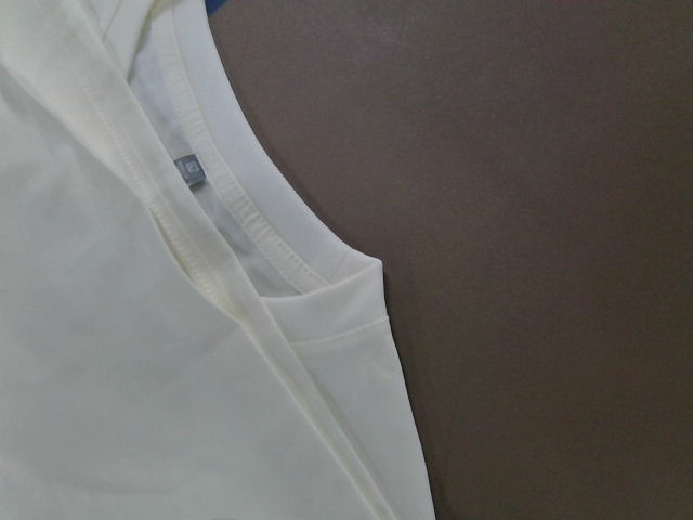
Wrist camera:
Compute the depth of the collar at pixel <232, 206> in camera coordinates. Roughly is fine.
Approximately 22 cm.
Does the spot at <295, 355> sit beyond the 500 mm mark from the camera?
No.
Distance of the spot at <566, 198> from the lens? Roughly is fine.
Approximately 19 cm.
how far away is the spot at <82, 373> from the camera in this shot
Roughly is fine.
Approximately 23 cm.
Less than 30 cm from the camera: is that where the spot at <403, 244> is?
Yes.
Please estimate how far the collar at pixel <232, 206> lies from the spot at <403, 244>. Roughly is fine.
Approximately 8 cm.
